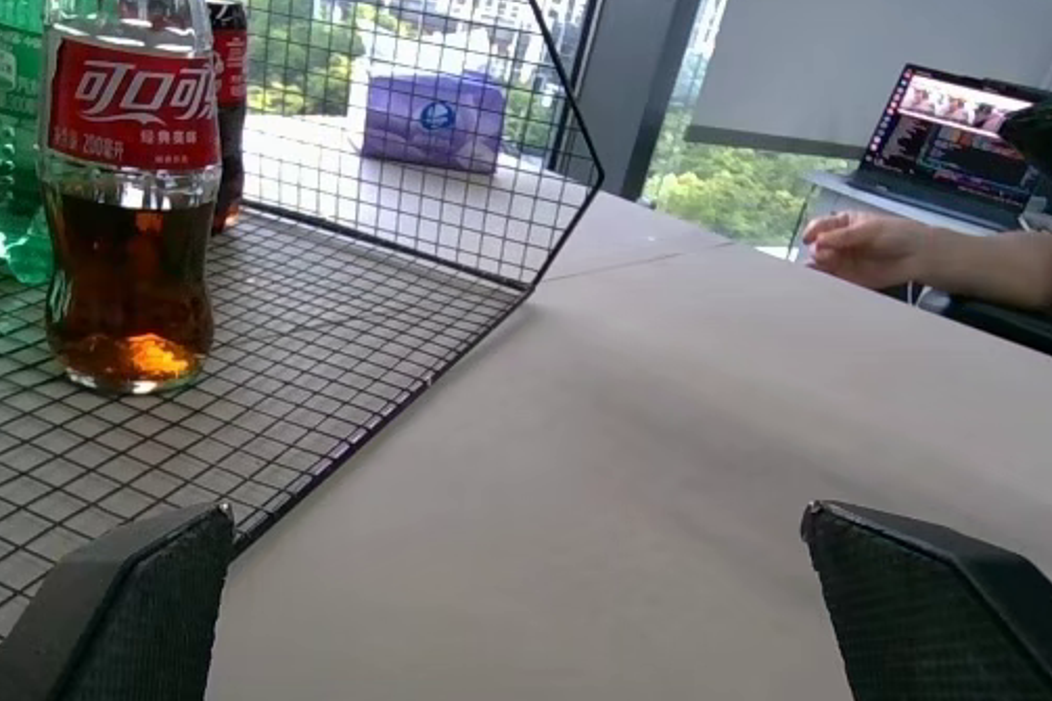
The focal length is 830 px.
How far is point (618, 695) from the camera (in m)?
0.20
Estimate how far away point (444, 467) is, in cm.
27.5
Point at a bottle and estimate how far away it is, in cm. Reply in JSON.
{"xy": [128, 162], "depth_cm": 23.9}
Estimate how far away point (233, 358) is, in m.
0.31
